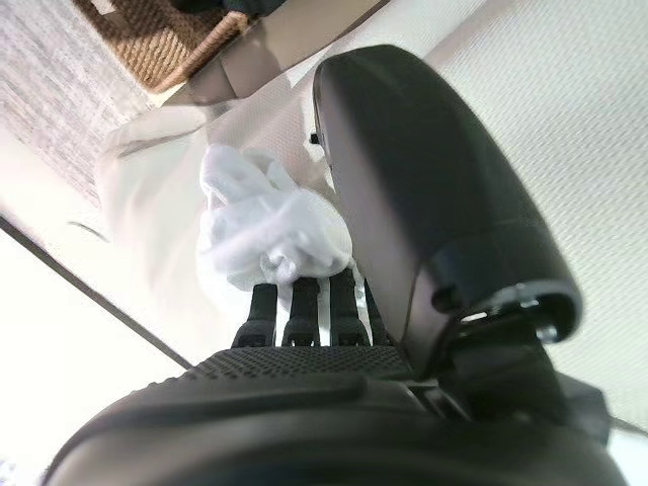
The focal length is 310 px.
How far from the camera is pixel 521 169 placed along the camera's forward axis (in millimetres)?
154

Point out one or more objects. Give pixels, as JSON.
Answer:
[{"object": "white garment", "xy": [267, 228]}]
